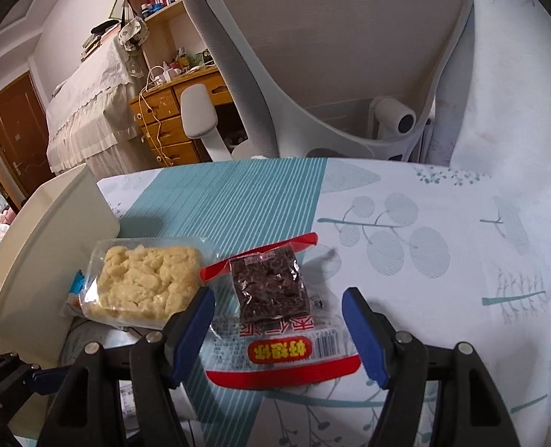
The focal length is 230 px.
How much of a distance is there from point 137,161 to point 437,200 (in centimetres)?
147.0

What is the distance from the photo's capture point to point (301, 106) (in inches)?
11.98

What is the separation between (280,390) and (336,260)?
91 millimetres

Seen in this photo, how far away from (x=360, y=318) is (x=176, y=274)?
4.27 inches

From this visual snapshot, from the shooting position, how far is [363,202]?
0.599 ft

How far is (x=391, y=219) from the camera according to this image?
0.540ft

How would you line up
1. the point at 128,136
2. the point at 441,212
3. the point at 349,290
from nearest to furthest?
1. the point at 349,290
2. the point at 441,212
3. the point at 128,136

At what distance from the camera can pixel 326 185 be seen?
0.206m

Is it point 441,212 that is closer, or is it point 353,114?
point 441,212

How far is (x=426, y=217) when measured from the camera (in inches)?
6.24

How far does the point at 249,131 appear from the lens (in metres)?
0.350

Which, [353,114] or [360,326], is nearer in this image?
[360,326]

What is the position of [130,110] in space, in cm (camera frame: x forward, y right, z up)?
(105.9, -86.5, 68.1)

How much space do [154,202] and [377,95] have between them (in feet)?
1.267

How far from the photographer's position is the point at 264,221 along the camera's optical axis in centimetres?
18.9

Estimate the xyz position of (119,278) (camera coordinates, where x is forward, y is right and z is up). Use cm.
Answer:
(13.1, -10.9, -3.8)

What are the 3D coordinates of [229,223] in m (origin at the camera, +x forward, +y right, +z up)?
(0.196, -0.040, 0.000)

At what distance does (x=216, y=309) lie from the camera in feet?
0.465

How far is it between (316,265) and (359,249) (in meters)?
0.032

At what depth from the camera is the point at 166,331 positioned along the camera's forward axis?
0.079m

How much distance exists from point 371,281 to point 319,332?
4.8cm

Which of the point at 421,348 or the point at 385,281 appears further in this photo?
the point at 385,281

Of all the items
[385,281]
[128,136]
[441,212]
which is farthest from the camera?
[128,136]
